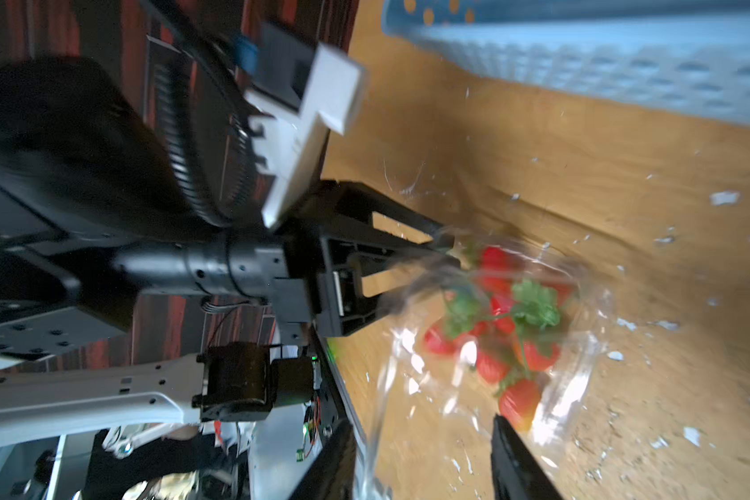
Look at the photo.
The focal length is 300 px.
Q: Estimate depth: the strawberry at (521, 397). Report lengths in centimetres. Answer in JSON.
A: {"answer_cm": 17.5}
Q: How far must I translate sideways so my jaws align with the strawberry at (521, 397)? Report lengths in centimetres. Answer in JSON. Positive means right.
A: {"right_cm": 6.3}
